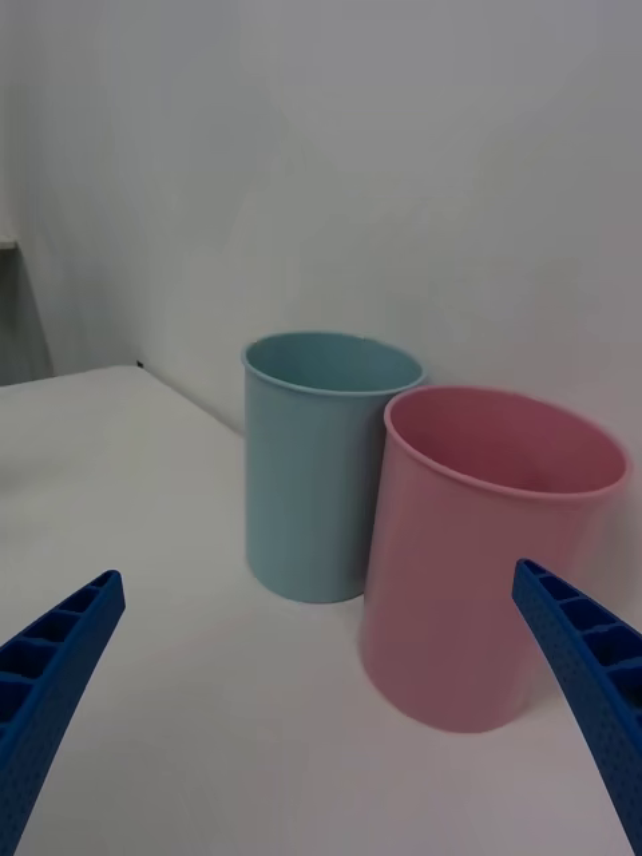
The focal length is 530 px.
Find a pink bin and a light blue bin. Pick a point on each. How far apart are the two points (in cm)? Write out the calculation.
Pink bin: pixel (496, 562), depth ≈ 32.0 cm
Light blue bin: pixel (323, 462), depth ≈ 42.8 cm
Difference in the image plane ≈ 11.8 cm
Depth difference = 42.8 - 32.0 = 10.8 cm
Total distance = √(difference in the image plane² + depth difference²) = √(11.8² + 10.8²) = 16.0 cm
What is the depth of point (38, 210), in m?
1.26
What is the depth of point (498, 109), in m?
0.40
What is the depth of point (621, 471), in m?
0.33
